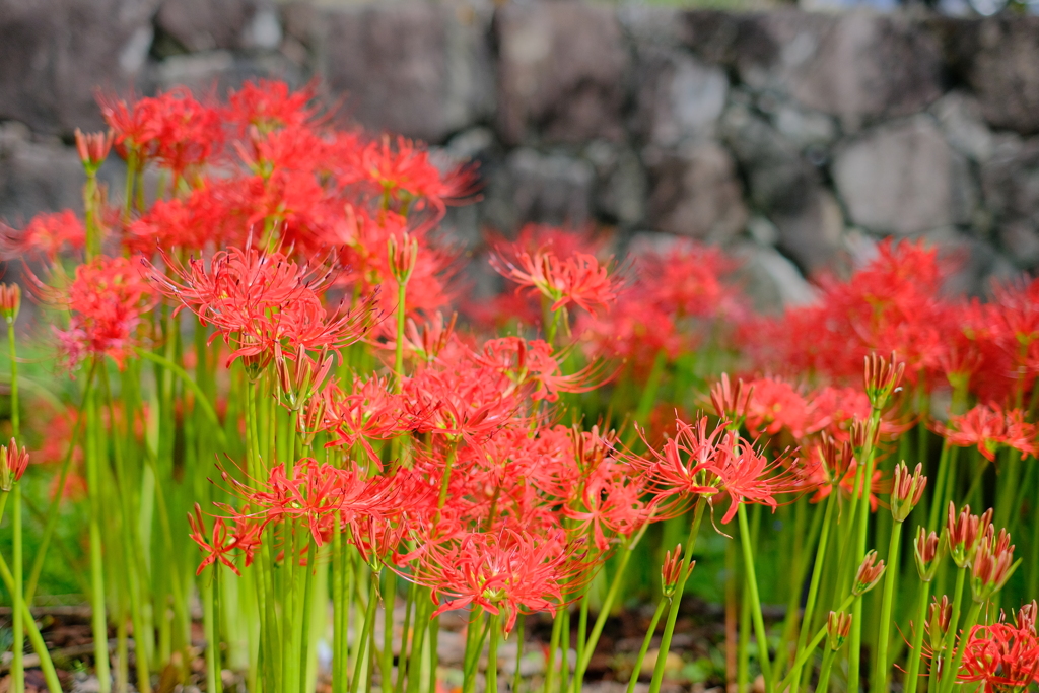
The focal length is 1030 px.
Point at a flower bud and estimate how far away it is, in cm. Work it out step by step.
Location: (991, 564)
Endpoints: (980, 603), (1002, 529)
Apparent span = sqrt((1002 - 980)**2 + (603 - 529)**2) = 77 px
Real span ~ 5.4 cm
Distance = focal length * real span / apparent span = 1030 * 5.4 / 77 = 72.2 cm
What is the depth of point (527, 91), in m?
2.202
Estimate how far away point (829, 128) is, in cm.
225.8
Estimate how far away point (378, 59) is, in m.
2.120
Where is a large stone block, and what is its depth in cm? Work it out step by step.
Location: (827, 58)
Endpoints: (686, 33), (940, 79)
Apparent span = sqrt((940 - 686)**2 + (79 - 33)**2) = 258 px
Real span ~ 55.9 cm
Distance = focal length * real span / apparent span = 1030 * 55.9 / 258 = 223.2 cm
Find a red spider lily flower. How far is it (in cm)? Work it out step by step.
Location: (262, 305)
Endpoints: (147, 272), (361, 335)
Apparent span = sqrt((361 - 147)**2 + (335 - 272)**2) = 223 px
Real span ~ 16.3 cm
Distance = focal length * real span / apparent span = 1030 * 16.3 / 223 = 75.3 cm
